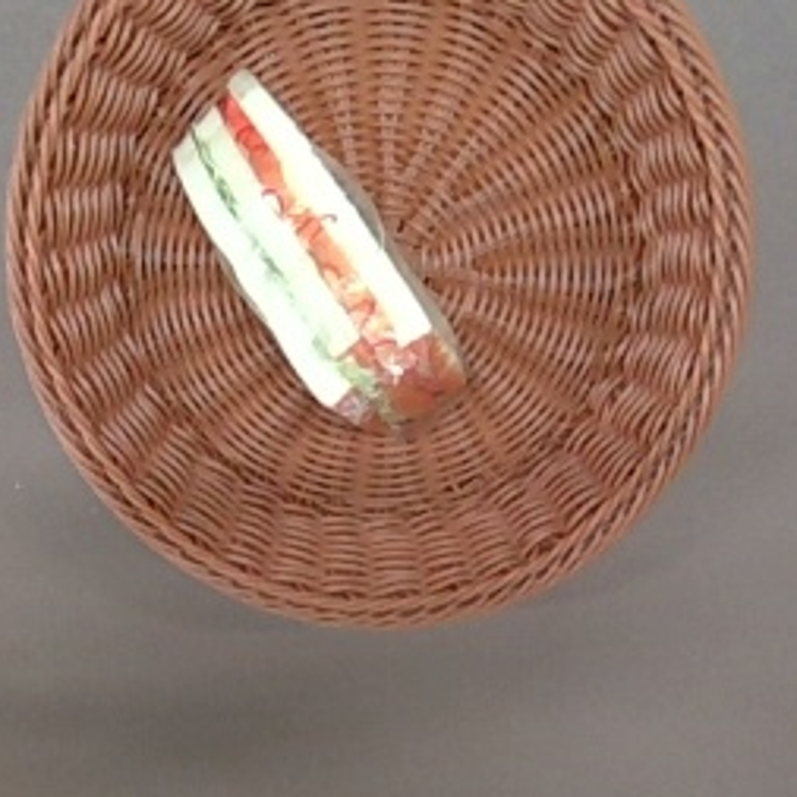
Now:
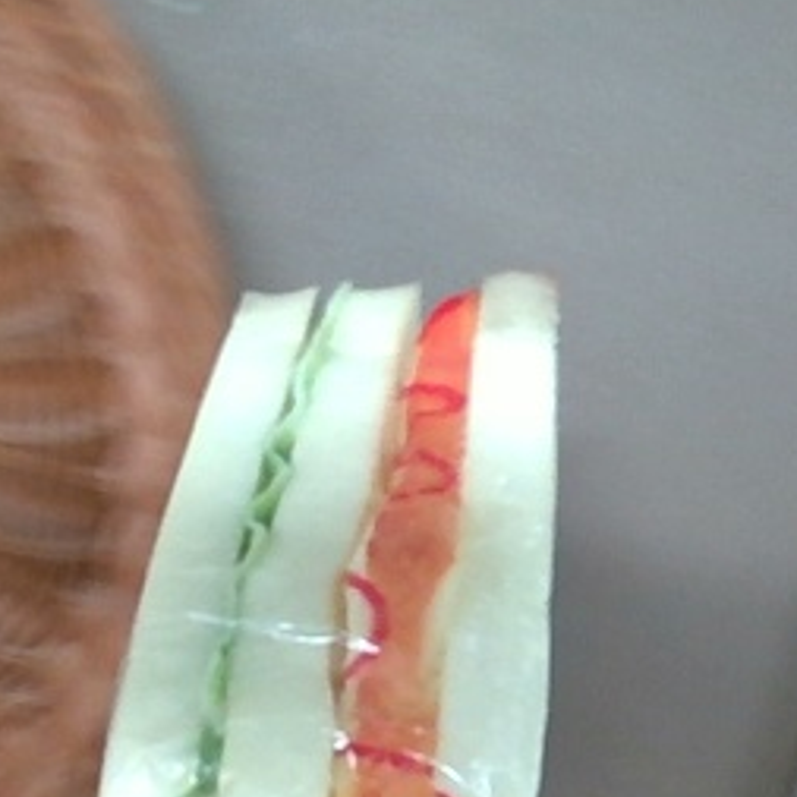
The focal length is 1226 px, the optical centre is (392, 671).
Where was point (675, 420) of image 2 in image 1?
out of view
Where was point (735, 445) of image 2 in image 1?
out of view
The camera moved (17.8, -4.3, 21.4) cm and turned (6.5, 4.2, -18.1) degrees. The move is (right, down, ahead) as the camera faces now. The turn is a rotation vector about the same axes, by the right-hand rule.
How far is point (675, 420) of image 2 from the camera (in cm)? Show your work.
Same point in image 1: out of view, so can't triangulate
Estimated depth ≈ 32.1 cm
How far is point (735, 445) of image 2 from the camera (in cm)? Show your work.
Same point in image 1: out of view, so can't triangulate
Estimated depth ≈ 32.2 cm
